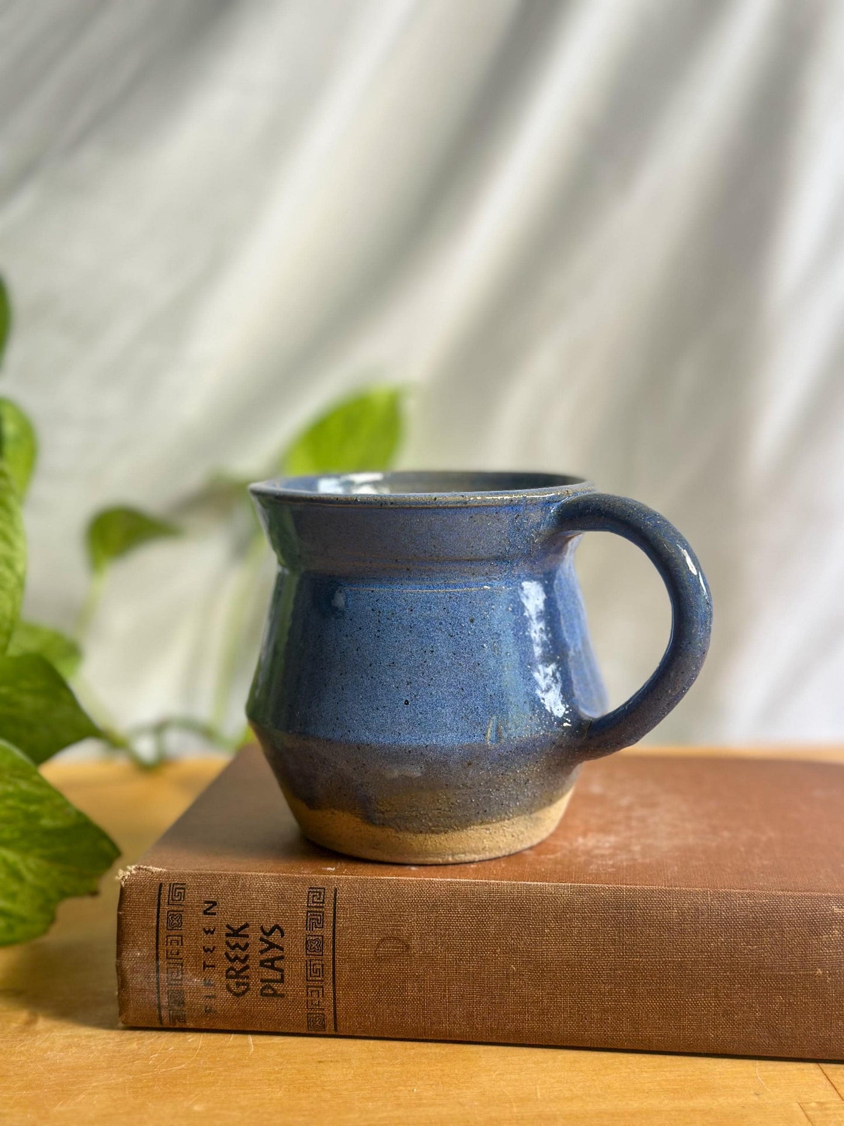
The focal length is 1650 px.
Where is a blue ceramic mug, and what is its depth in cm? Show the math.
Location: (447, 655)
Endpoints: (268, 756), (676, 530)
Span in the image = √((676 - 268)² + (756 - 530)²) = 466 px
Actual span ≈ 12.0 cm
Depth = focal length × actual span / span in the image = 1650 × 12.0 / 466 = 42.5 cm
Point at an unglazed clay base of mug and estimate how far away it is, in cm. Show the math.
Location: (427, 845)
Endpoints: (303, 831), (552, 831)
Span in the image = 552 - 303 = 249 px
Actual span ≈ 6.5 cm
Depth = focal length × actual span / span in the image = 1650 × 6.5 / 249 = 43.1 cm
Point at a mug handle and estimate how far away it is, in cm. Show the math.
Location: (681, 613)
Endpoints: (638, 502), (656, 723)
Span in the image = √((656 - 638)² + (723 - 502)²) = 222 px
Actual span ≈ 5.6 cm
Depth = focal length × actual span / span in the image = 1650 × 5.6 / 222 = 41.6 cm
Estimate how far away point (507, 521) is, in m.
0.418
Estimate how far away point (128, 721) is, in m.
0.658
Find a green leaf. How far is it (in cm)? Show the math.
Location: (350, 436)
Endpoints: (282, 471), (400, 409)
Span in the image = √((400 - 282)² + (471 - 409)²) = 133 px
Actual span ≈ 5.0 cm
Depth = focal length × actual span / span in the image = 1650 × 5.0 / 133 = 62.0 cm
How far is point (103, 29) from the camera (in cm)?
60.1
